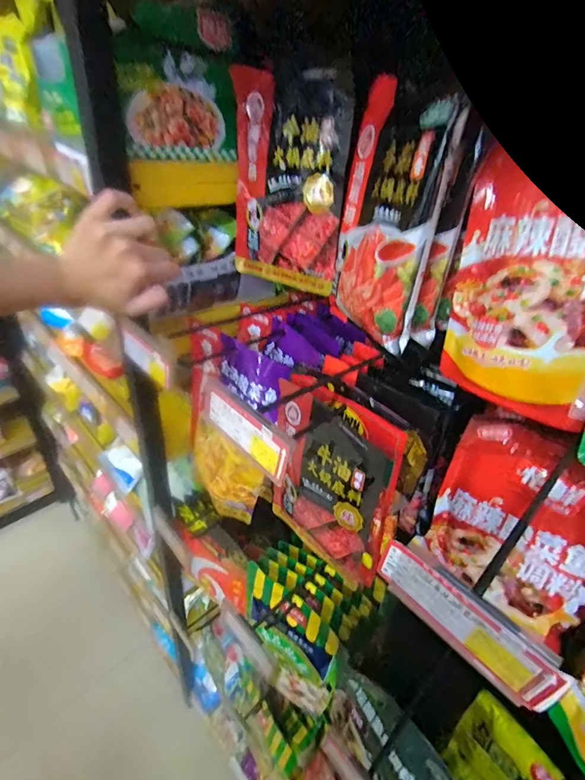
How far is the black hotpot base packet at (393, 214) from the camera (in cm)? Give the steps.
Edges: (455, 95), (389, 352)
Physical size: about 25.6 cm
Apparent size = sqrt((455 - 389)^2 + (352 - 95)^2) = 265 px
Focal length: about 390 px
Distance from the camera = focal length * physical size / apparent size = 390 * 25.6 / 265 = 37.7 cm
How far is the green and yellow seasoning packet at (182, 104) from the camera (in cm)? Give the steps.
Edges: (165, 2), (192, 207)
Physical size: about 23.3 cm
Apparent size = sqrt((192 - 165)^2 + (207 - 2)^2) = 207 px
Distance from the camera = focal length * physical size / apparent size = 390 * 23.3 / 207 = 43.9 cm
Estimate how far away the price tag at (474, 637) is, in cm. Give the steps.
Edges: (386, 549), (558, 701)
Physical size: about 12.4 cm
Apparent size = sqrt((558 - 386)^2 + (701 - 549)^2) = 230 px
Distance from the camera = focal length * physical size / apparent size = 390 * 12.4 / 230 = 21.0 cm
